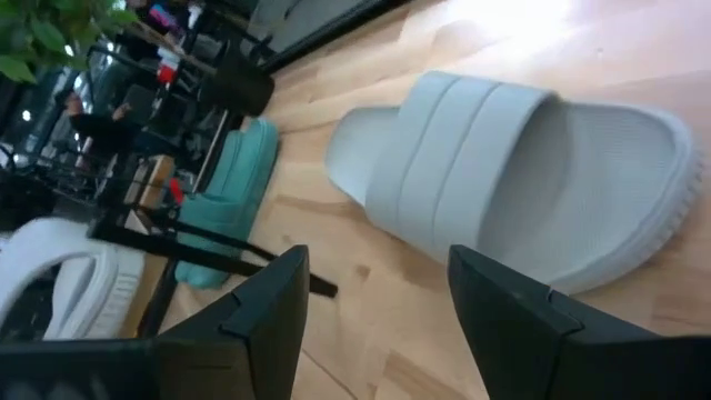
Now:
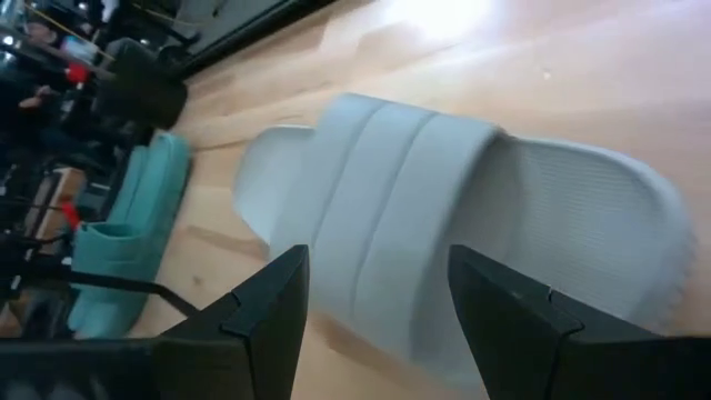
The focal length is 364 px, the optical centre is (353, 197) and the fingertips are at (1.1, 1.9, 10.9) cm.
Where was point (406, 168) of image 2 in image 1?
[475, 126]
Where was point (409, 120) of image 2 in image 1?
[479, 90]
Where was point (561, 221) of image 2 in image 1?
[601, 164]
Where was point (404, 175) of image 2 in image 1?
[474, 132]
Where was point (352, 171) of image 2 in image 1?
[433, 130]
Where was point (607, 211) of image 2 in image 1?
[636, 152]
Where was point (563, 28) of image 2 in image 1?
[617, 14]
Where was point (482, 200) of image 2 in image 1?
[537, 150]
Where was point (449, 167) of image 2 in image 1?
[509, 122]
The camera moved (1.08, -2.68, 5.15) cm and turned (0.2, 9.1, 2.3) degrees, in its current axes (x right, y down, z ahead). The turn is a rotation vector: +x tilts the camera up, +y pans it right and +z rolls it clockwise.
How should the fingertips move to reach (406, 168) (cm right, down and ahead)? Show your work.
Match in image 1: (475, 126)
Lens distortion: small
With the camera's turn undone = (475, 126) rotated by (-0.2, -9.1, -2.3) degrees = (411, 126)
Disparity in y = 126 - 168 = -42 px
Pixels from centre = 126 - 197 = -71 px
Depth = (focal length * move down - pixels from centre * move ahead) / disparity = (364 * (-2.68) - (-71) * 5.15) / (-42) = (-975.52 - (-365.65)) / (-42) = -609.87 / (-42) = 14.5 cm
Right of the camera = (x - centre x) * depth / focal length = (406 - 353) * 14.5 / 364 = 2.1 cm
Down from the camera = (y - centre y) * depth / focal length = (168 - 197) * 14.5 / 364 = -1.2 cm
From the fingertips = (right, down, depth) - fingertips = (2.1, -1.2, 14.5) - (1.1, 1.9, 10.9) = (1.0, -3.1, 3.6) cm
Between the fingers? no
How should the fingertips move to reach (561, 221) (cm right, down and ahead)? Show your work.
Match in image 1: (601, 164)
Lens distortion: small
With the camera's turn undone = (601, 164) rotated by (-0.2, -9.1, -2.3) degrees = (523, 160)
Disparity in y = 160 - 221 = -61 px
Pixels from centre = 160 - 197 = -37 px
Depth = (focal length * move down - pixels from centre * move ahead) / disparity = (364 * (-2.68) - (-37) * 5.15) / (-61) = (-975.52 - (-190.55)) / (-61) = -784.97 / (-61) = 12.9 cm
Right of the camera = (x - centre x) * depth / focal length = (561 - 353) * 12.9 / 364 = 7.4 cm
Down from the camera = (y - centre y) * depth / focal length = (221 - 197) * 12.9 / 364 = 0.9 cm
From the fingertips = (right, down, depth) - fingertips = (7.4, 0.9, 12.9) - (1.1, 1.9, 10.9) = (6.3, -1.0, 2.0) cm
Between the fingers? no
